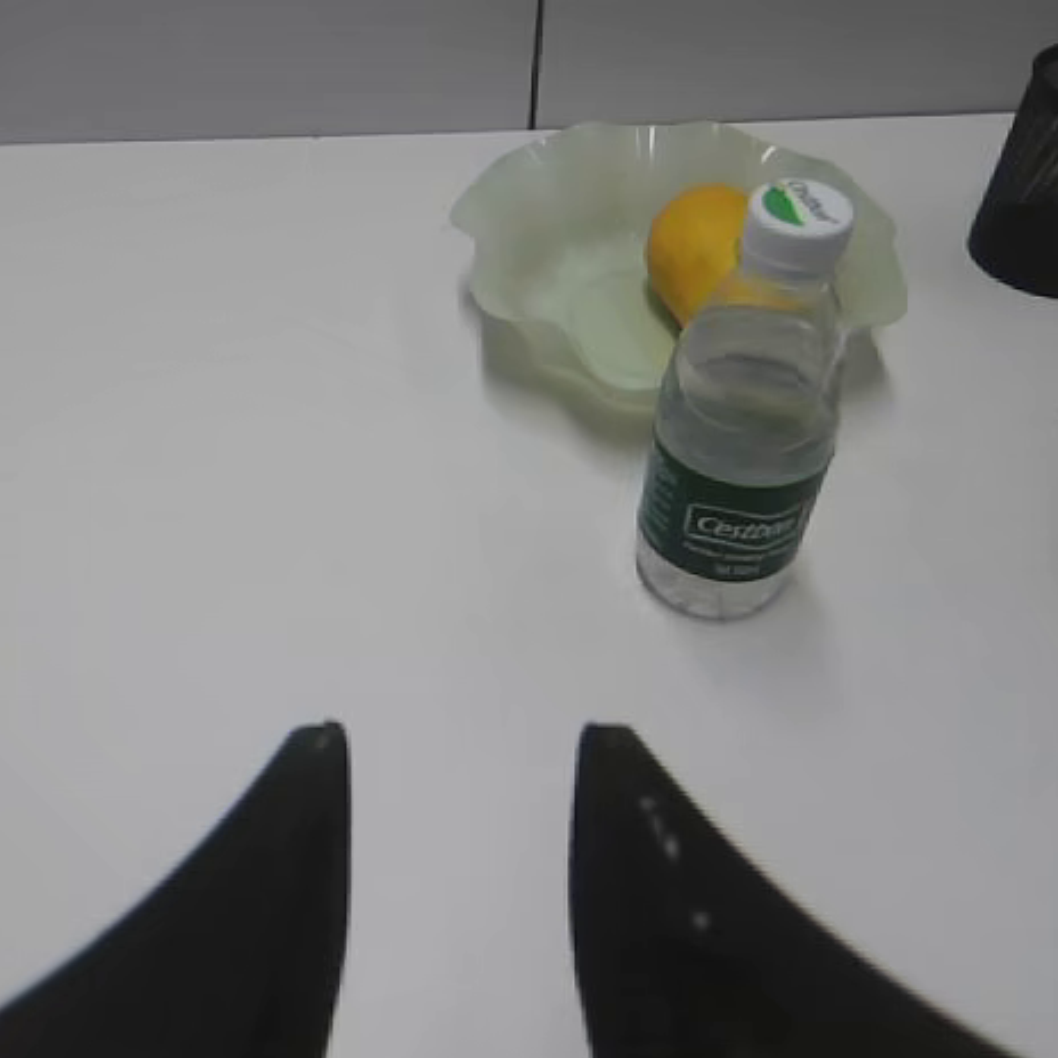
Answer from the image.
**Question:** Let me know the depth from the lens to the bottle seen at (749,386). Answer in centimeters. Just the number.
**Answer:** 36.2

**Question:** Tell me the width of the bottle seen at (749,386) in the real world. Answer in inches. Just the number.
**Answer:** 2.3

